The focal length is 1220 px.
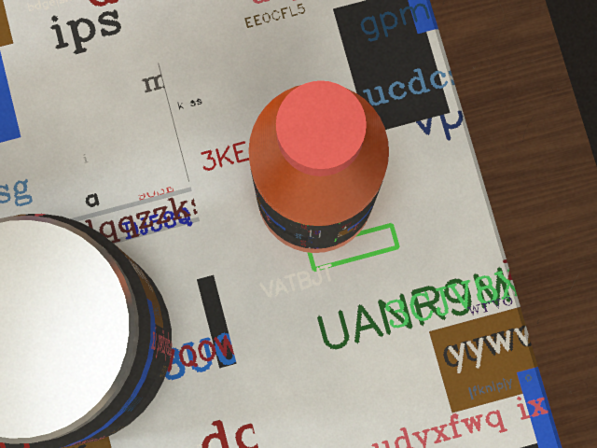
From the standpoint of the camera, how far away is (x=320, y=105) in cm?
40.7

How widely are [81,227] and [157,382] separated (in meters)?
0.084

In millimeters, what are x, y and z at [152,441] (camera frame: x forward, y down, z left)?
(529, 94, 63)

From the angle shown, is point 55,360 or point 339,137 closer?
point 339,137

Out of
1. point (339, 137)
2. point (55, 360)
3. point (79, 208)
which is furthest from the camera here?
point (79, 208)

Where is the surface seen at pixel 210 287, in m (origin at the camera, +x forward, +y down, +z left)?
(0.539, 0.028, 0.039)

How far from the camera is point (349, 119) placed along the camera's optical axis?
406 millimetres

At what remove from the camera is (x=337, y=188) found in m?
0.429

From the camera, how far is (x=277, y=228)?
1.652ft

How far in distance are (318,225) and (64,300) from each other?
97mm

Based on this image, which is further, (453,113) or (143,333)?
(453,113)

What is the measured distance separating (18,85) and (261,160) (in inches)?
6.51

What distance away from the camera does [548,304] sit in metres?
1.336

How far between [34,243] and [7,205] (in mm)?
112

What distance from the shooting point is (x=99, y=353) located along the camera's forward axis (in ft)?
1.418

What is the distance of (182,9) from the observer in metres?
0.557

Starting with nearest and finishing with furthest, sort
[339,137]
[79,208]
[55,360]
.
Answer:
1. [339,137]
2. [55,360]
3. [79,208]

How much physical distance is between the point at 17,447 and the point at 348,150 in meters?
0.164

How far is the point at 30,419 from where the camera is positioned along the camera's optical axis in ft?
1.407

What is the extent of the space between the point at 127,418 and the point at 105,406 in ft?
0.191

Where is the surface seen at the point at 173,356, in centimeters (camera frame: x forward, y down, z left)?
(53.4, 5.8, 5.4)

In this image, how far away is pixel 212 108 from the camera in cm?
55.0
